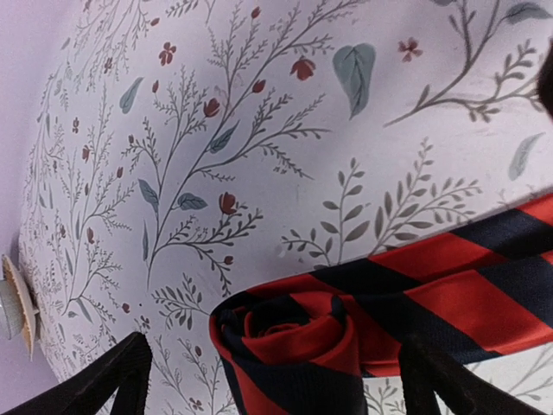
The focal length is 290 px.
What's the z-distance of point [313, 162] from the camera?
Options: 54 cm | 13 cm | 26 cm | 112 cm
Answer: 13 cm
farther from camera: point [278, 337] than point [106, 45]?
Options: No | Yes
Answer: No
How far into the scene is point [409, 89], counting from the camera?
Options: 4 cm | 18 cm | 11 cm | 6 cm
Answer: 11 cm
Need to know if point [57, 55] is further from the camera than point [143, 26].
Options: No | Yes
Answer: Yes
What's the camera's distance to point [229, 73]?
Options: 4 cm | 8 cm | 15 cm | 28 cm
Answer: 15 cm
Estimate the distance that separates point [57, 55] and point [278, 337].
Options: 141 cm | 40 cm | 263 cm | 75 cm
Answer: 40 cm
